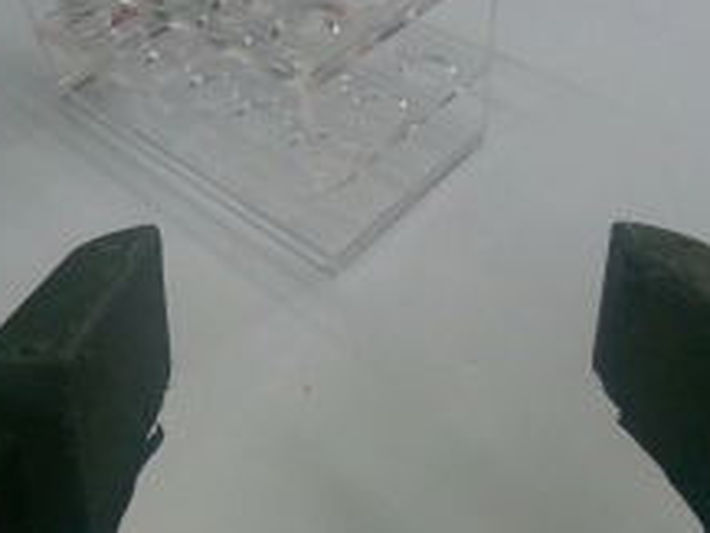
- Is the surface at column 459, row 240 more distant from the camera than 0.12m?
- Yes
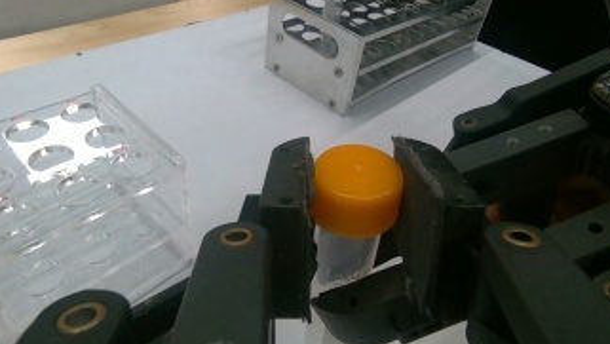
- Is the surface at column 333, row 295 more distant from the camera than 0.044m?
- Yes
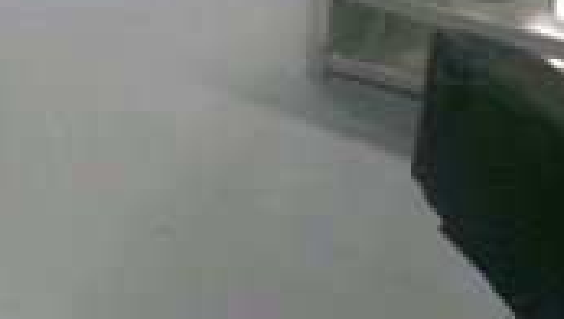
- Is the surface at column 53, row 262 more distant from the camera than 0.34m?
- No
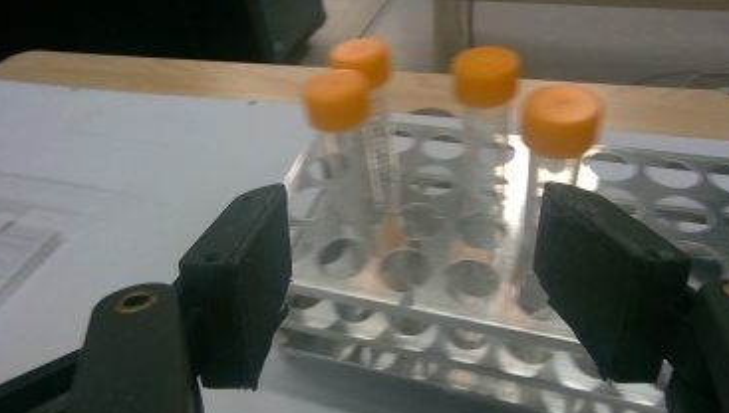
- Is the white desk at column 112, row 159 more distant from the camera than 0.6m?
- No
